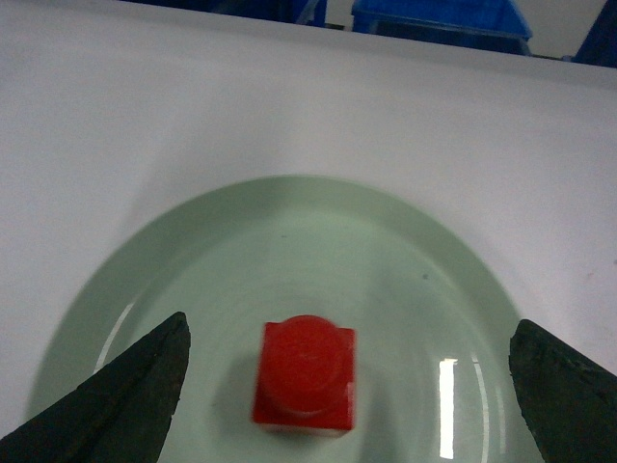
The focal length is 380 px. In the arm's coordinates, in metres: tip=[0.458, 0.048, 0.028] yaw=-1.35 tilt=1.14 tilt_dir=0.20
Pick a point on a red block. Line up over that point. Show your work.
Red block: pixel (304, 374)
Going straight down, the gripper lands at: (347, 330)
Gap right in the image ~ -0.011 m
Gap up in the image ~ -0.012 m
Image right, in the arm's axes = (cos(yaw), sin(yaw)) = (cos(-1.35), sin(-1.35)) = (0.219, -0.976)
Image up, in the arm's axes = (-sin(yaw), cos(yaw)) = (0.976, 0.219)
Move = gap right * image right + gap up * image up = -0.011 * (0.219, -0.976) + (-0.012) * (0.976, 0.219) = (-0.014, 0.008) m
Target = tip + move = (0.458, 0.048) + (-0.014, 0.008) = (0.444, 0.056) m
Distance to move = sqrt((-0.014)**2 + 0.008**2) = 0.016 m
Lined up before moving (within 0.02 m)? 0.016 < 0.02, so yes
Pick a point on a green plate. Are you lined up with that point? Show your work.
Green plate: pixel (193, 269)
Going straight down, the gripper lands at: (347, 330)
Gap right in the image ~ -0.062 m
Gap up in the image ~ 0.046 m
Image right, in the arm's axes = (cos(yaw), sin(yaw)) = (cos(-1.35), sin(-1.35)) = (0.219, -0.976)
Image up, in the arm's axes = (-sin(yaw), cos(yaw)) = (0.976, 0.219)
Move = gap right * image right + gap up * image up = -0.062 * (0.219, -0.976) + 0.046 * (0.976, 0.219) = (0.031, 0.071) m
Target = tip + move = (0.458, 0.048) + (0.031, 0.071) = (0.489, 0.119) m
Distance to move = sqrt(0.031**2 + 0.071**2) = 0.077 m
Lined up (within 0.02 m)? 0.077 >= 0.02, so no
